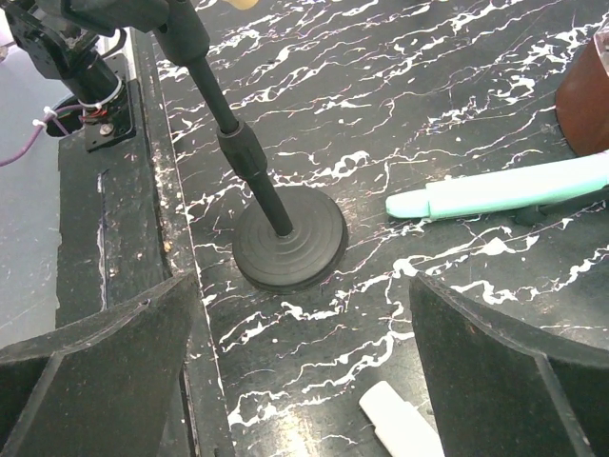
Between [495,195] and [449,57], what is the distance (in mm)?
216

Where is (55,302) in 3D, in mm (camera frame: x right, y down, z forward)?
(-259, 73, 383)

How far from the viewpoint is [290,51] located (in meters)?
0.502

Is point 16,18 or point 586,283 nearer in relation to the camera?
point 586,283

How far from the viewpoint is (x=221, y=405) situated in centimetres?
30.0

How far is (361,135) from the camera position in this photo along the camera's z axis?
402 mm

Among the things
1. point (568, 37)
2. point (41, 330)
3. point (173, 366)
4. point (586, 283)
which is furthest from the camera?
point (568, 37)

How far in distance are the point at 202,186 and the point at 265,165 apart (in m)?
0.178

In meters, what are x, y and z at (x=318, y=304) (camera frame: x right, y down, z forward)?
(0.011, 0.062, 0.320)

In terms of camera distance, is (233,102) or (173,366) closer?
(173,366)

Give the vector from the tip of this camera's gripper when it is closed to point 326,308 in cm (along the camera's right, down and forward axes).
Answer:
(2.0, 4.5, 16.8)

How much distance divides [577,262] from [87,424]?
33.7 centimetres

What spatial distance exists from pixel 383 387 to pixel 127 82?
0.542 metres

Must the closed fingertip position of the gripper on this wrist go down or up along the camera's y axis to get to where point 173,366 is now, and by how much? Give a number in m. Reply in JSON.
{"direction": "down", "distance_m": 0.025}

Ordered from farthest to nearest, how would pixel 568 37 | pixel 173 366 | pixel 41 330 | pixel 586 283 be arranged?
pixel 568 37 > pixel 41 330 > pixel 586 283 > pixel 173 366

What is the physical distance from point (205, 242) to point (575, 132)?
362 millimetres

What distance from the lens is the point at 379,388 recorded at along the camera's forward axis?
258 millimetres

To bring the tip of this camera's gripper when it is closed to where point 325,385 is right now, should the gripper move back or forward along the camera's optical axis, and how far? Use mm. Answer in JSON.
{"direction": "forward", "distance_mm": 138}

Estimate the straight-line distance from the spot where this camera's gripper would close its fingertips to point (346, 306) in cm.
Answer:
17.5

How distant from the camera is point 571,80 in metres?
0.342

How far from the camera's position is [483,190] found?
304 mm

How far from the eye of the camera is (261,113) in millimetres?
454

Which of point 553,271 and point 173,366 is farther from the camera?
point 553,271

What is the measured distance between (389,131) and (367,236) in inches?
5.03

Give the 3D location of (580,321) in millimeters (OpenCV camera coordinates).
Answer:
(202, 65, 270)

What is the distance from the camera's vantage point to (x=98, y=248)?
407 millimetres

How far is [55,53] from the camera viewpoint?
1.427ft
